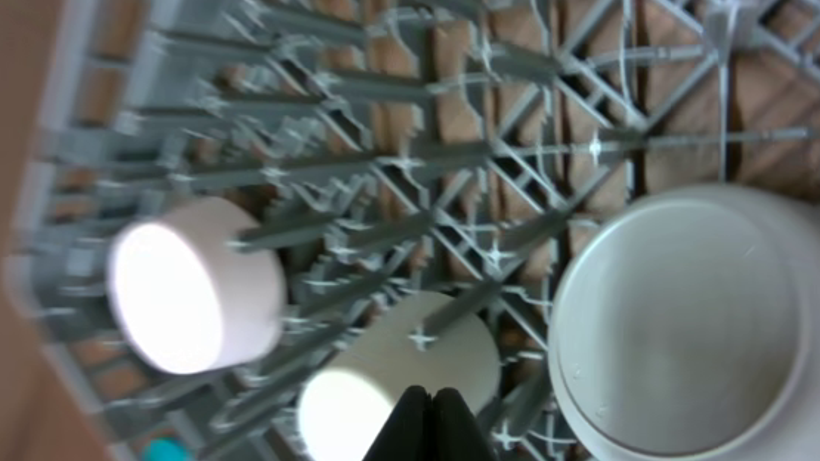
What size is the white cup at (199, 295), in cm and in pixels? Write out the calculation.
Actual span ≈ 9.9 cm
Edges: (168, 213), (226, 365)
Span in pixels = √((226 - 168)² + (365 - 213)²) = 163 px
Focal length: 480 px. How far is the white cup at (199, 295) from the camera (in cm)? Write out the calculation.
Depth = focal length × actual span / span in pixels = 480 × 9.9 / 163 = 29.2 cm
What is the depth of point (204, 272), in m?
0.27
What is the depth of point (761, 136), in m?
0.20
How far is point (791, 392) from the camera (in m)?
0.13
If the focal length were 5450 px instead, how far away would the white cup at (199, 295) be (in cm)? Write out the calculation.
Depth = focal length × actual span / span in pixels = 5450 × 9.9 / 163 = 331.0 cm
